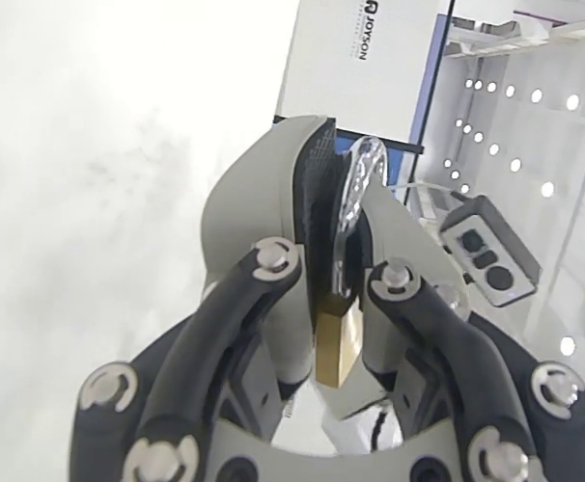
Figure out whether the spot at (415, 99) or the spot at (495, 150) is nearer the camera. That's the spot at (415, 99).
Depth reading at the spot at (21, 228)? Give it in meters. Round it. Approximately 0.2 metres.
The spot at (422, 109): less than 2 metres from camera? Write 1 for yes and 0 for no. 0
